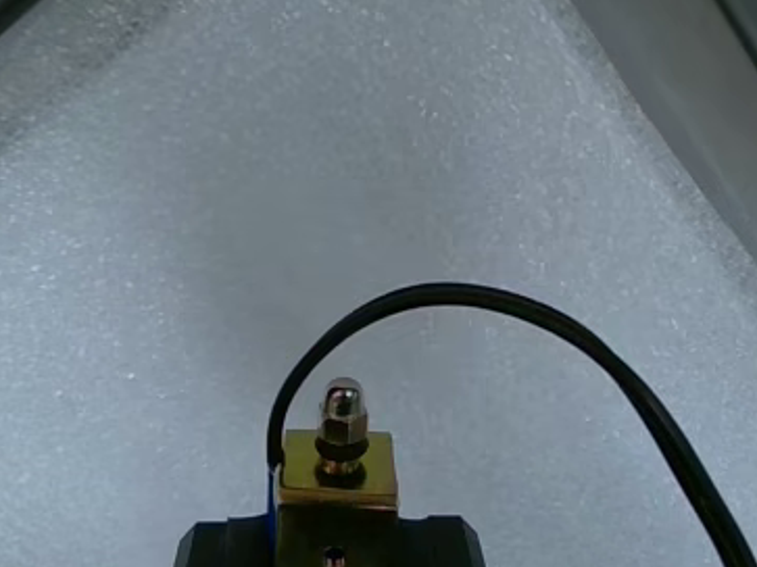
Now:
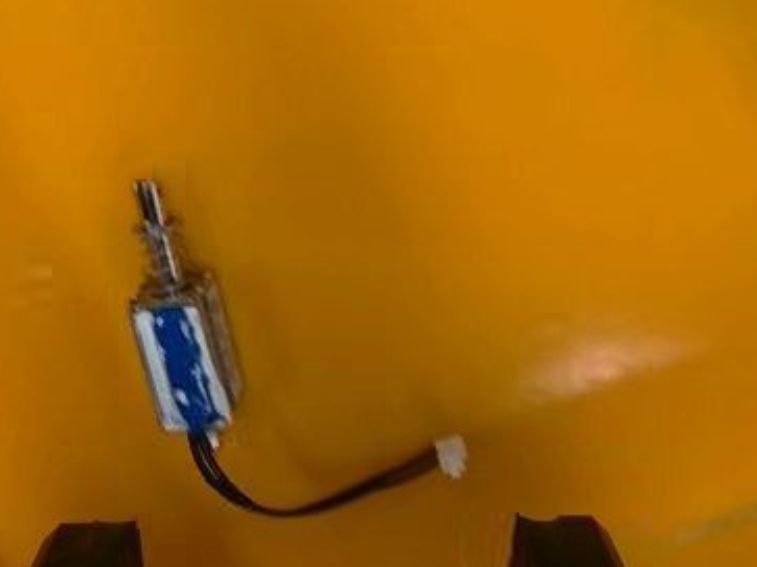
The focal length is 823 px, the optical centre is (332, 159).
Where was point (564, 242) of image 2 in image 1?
out of view
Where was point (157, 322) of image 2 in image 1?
out of view
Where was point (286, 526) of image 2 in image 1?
out of view
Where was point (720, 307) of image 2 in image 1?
out of view
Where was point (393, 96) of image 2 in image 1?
out of view
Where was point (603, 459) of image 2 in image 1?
out of view
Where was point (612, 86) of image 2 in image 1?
out of view
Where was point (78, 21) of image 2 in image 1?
out of view
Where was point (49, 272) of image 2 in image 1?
out of view
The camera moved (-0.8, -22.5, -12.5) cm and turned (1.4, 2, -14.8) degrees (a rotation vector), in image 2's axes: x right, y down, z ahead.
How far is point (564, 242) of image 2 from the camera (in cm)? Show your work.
Match in image 1: out of view, so can't triangulate
Depth by eye: about 16.9 cm
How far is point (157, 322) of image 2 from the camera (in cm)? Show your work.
Match in image 1: out of view, so can't triangulate
Depth by eye: about 15.9 cm
